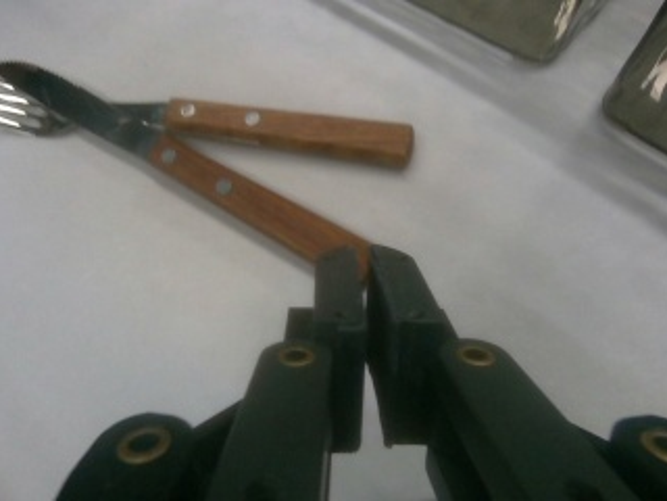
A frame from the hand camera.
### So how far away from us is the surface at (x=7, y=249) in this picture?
Looks like 17.5 cm.

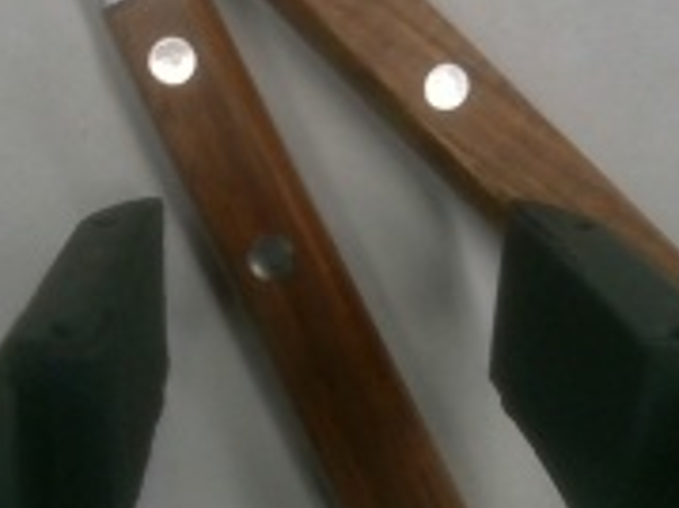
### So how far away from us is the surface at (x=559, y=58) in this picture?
Looks like 12.2 cm.

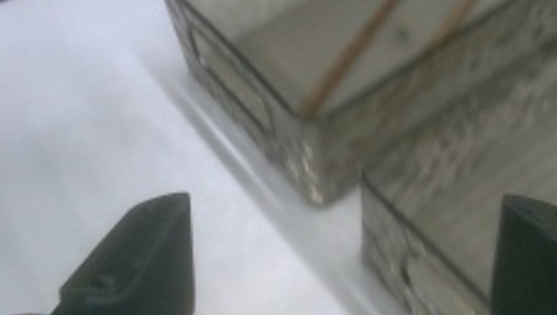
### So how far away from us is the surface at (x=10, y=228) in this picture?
Looks like 30.8 cm.

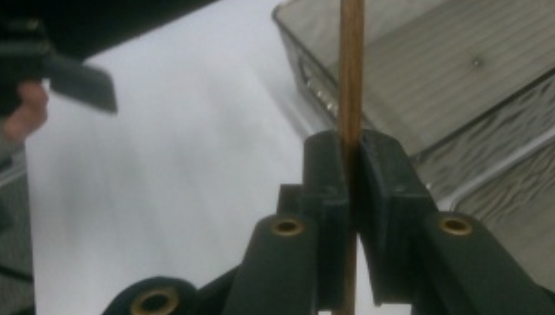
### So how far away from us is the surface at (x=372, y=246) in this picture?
Looks like 8.2 cm.

